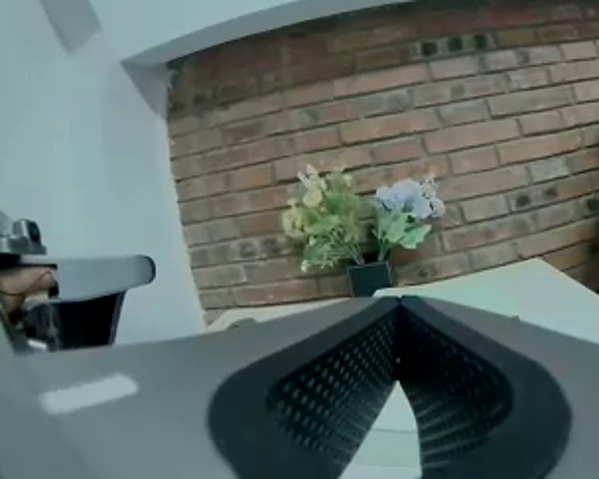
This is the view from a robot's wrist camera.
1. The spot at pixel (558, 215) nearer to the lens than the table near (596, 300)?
No
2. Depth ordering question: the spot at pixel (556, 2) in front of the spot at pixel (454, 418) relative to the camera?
No
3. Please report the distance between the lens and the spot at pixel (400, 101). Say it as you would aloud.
Twenty-four inches
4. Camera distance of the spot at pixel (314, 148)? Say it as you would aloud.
Twenty-seven inches
